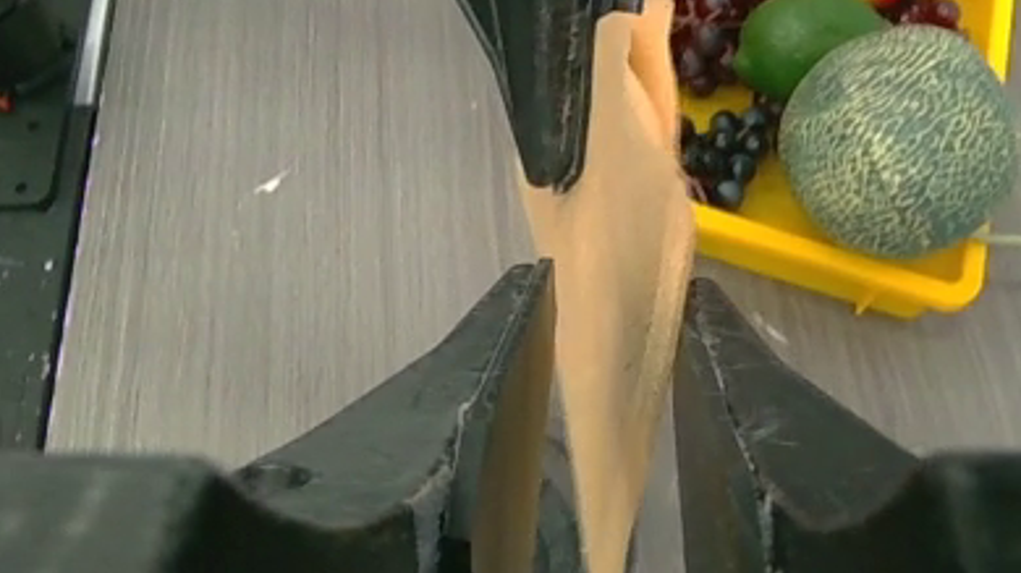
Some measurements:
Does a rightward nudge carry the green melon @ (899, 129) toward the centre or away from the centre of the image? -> Away from the centre.
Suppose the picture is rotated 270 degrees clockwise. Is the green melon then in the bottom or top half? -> Top.
